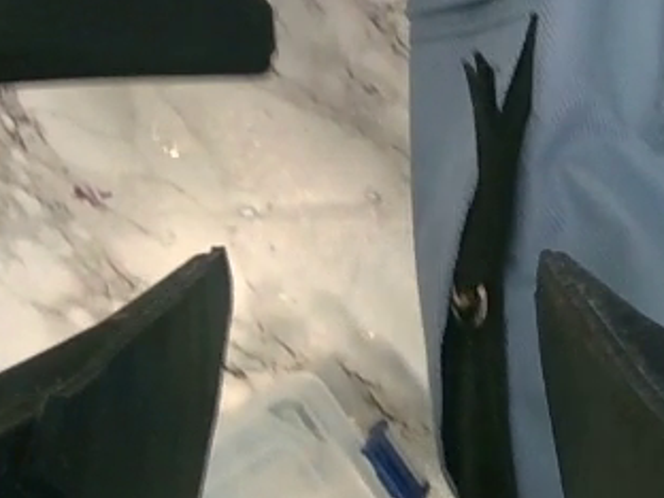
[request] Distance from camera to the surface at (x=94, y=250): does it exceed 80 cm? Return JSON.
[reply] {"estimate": false}
